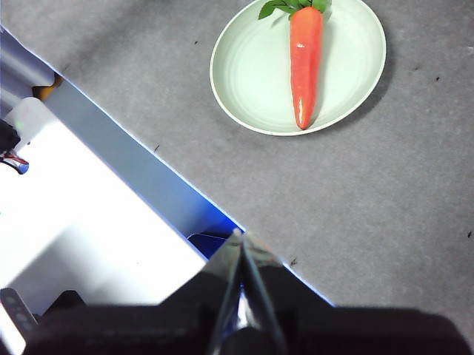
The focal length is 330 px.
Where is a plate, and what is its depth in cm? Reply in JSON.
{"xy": [249, 72], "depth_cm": 41.7}
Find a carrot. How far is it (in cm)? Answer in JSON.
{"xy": [305, 12], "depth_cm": 37.2}
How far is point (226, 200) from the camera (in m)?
0.375
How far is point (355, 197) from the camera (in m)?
0.339
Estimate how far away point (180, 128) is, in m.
0.421
